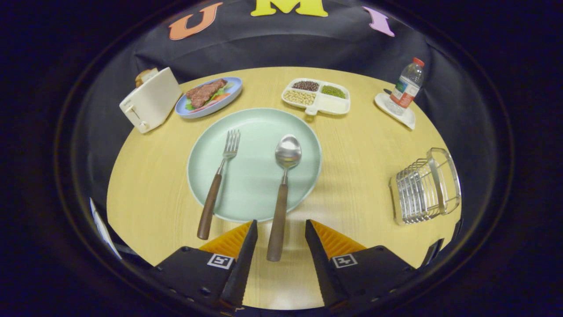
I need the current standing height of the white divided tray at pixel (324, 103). 0.8 inches
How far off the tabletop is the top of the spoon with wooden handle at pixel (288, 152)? 1.9 inches
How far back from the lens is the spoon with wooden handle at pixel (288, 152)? 8.1 inches
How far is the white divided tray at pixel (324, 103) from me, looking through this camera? 11.1 inches
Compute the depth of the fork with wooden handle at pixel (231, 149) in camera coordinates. 8.8 inches
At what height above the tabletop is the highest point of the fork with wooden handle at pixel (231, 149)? 2.1 inches
